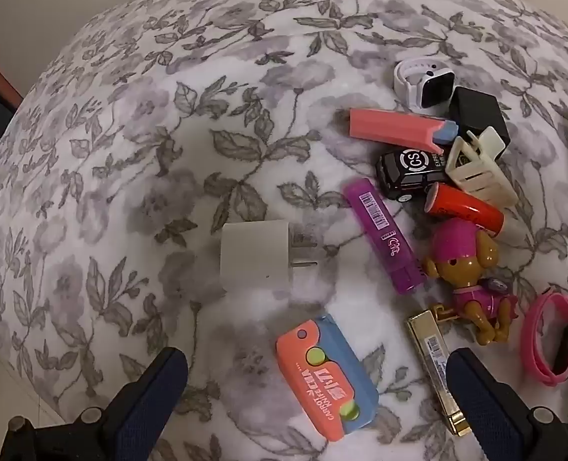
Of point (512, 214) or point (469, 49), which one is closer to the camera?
point (512, 214)

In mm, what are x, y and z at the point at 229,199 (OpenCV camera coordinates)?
(-41, -24, 224)

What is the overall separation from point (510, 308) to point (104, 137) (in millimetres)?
397

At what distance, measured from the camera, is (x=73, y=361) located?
20.8cm

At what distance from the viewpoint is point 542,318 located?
14.9 cm

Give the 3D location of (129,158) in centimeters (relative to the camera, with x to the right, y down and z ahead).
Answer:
(-15.0, -7.2, 26.6)

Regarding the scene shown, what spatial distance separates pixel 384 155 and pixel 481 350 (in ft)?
0.474

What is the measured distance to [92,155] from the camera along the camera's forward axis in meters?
0.285

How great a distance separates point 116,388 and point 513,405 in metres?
0.252

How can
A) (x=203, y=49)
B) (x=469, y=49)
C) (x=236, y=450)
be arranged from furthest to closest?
1. (x=203, y=49)
2. (x=469, y=49)
3. (x=236, y=450)

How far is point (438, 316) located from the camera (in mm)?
165

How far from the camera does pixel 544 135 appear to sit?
0.193 m

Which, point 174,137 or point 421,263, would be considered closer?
point 421,263

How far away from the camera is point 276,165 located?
0.745 ft

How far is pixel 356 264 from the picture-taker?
7.48 inches

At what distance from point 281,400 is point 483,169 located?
0.190 metres

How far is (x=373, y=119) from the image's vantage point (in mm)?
185
